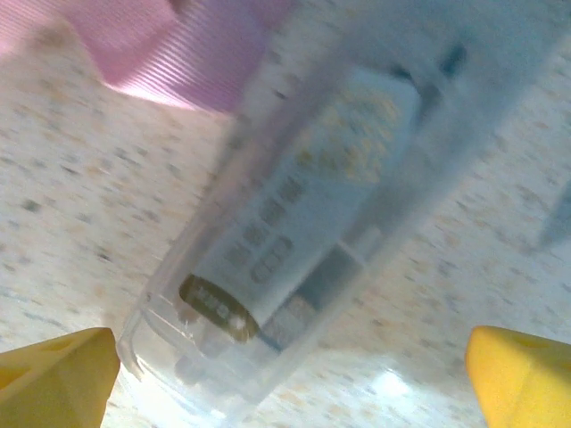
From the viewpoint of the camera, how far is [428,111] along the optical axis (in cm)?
9.7

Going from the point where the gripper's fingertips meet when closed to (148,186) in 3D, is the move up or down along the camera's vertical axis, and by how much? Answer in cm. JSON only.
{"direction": "up", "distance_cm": 4.3}

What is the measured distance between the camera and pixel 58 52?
9.3cm

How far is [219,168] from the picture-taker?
98mm

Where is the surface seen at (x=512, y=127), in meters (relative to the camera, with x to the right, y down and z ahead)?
(0.064, -0.026, 0.099)

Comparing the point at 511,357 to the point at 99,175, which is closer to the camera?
the point at 511,357

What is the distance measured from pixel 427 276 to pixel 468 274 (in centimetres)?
1.3

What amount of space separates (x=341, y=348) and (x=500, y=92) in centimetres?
8.7

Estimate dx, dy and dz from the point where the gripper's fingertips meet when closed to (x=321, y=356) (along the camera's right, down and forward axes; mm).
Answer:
(9, 8, 13)

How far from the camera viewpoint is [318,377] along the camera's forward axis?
0.107 m

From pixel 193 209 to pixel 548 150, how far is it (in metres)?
0.103

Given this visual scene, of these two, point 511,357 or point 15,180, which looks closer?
point 511,357

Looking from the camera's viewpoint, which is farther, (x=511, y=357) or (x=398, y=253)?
(x=398, y=253)

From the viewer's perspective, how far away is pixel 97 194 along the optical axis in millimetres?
98

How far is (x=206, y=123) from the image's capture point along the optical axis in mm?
97

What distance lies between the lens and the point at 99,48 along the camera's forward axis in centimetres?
9.3

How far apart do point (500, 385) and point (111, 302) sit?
105 mm

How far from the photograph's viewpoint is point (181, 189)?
0.324 ft

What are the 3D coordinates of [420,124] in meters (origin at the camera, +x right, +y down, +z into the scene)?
(0.038, -0.026, 0.098)

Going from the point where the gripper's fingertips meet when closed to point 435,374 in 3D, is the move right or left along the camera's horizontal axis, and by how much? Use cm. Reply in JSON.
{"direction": "right", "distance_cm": 4.5}

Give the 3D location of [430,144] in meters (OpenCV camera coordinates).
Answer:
(0.041, -0.021, 0.099)

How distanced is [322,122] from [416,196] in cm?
3.7

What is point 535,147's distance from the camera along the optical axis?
0.326 feet

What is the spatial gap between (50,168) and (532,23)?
0.140 m

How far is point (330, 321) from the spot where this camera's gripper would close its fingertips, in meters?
0.017
